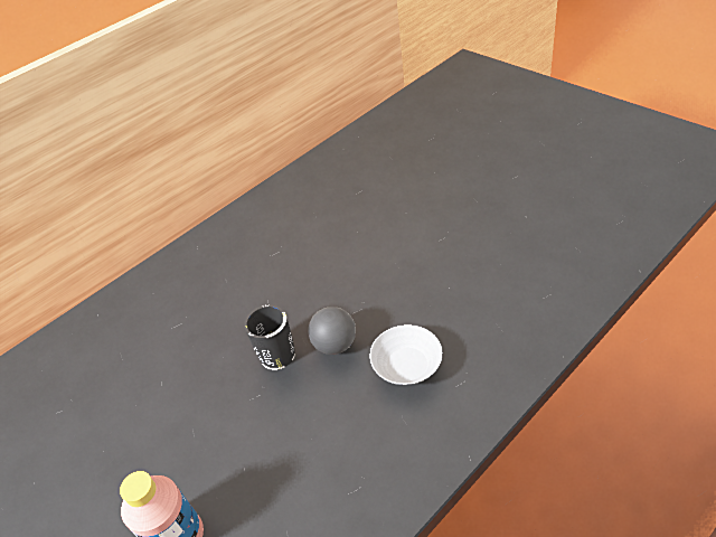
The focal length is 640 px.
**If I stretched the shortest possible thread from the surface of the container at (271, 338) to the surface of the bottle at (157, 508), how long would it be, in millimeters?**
194

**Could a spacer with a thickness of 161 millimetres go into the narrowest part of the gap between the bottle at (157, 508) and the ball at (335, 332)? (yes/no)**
Yes.

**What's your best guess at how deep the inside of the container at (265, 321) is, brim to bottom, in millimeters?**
67

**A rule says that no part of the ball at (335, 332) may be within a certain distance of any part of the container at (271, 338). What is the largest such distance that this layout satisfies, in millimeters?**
22

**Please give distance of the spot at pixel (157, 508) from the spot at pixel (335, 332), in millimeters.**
286

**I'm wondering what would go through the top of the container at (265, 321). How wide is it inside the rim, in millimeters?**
47

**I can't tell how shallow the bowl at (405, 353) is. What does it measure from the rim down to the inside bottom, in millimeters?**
22

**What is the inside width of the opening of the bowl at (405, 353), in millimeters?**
87

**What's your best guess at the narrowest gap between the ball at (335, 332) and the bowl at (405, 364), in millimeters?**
28

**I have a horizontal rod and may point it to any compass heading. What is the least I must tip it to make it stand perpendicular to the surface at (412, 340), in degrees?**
47

